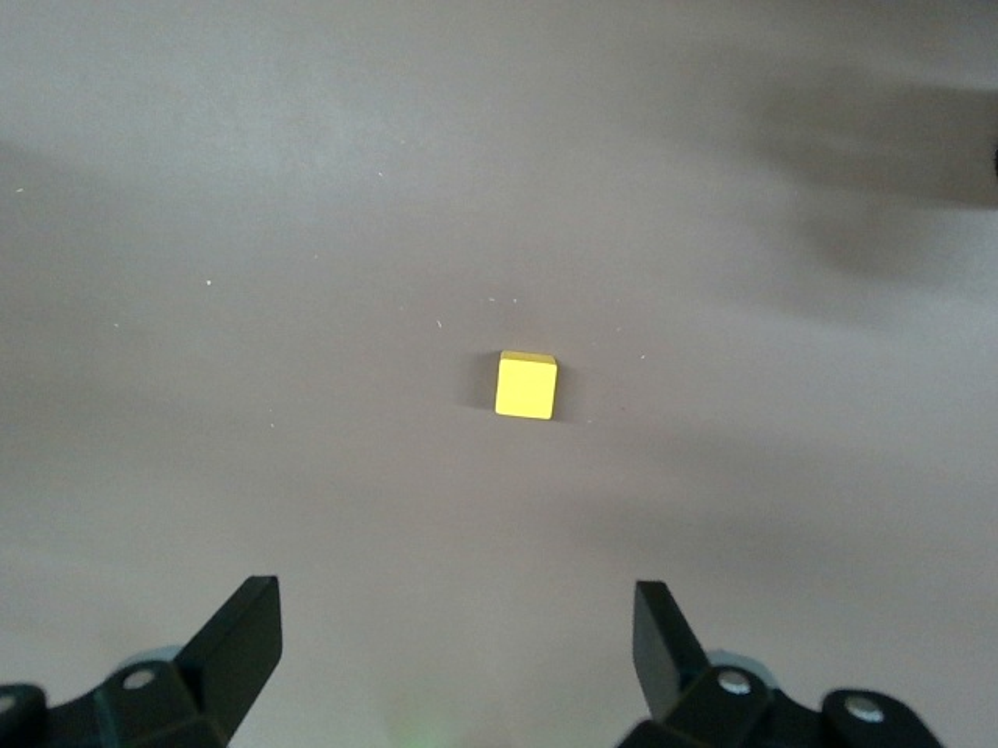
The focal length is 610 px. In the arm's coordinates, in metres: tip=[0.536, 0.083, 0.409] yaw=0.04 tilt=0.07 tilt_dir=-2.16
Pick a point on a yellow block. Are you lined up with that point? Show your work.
Yellow block: pixel (524, 393)
Spot straight below the gripper: (502, 373)
Offset right in the picture ≈ 0.019 m
Offset up in the picture ≈ -0.018 m
Picture right, in the arm's axes = (cos(yaw), sin(yaw)) = (cos(0.04), sin(0.04)) = (0.999, 0.040)
Picture up, in the arm's axes = (-sin(yaw), cos(yaw)) = (-0.040, 0.999)
Move = offset right × picture right + offset up × picture up = 0.019 × (0.999, 0.040) + (-0.018) × (-0.040, 0.999) = (0.020, -0.017) m
Goal = tip + move = (0.536, 0.083) + (0.020, -0.017) = (0.556, 0.066) m
Distance to move = √(0.020² + (-0.017)²) = 0.026 m
Lined up (within 0.02 m)? 0.026 ≥ 0.02, so no
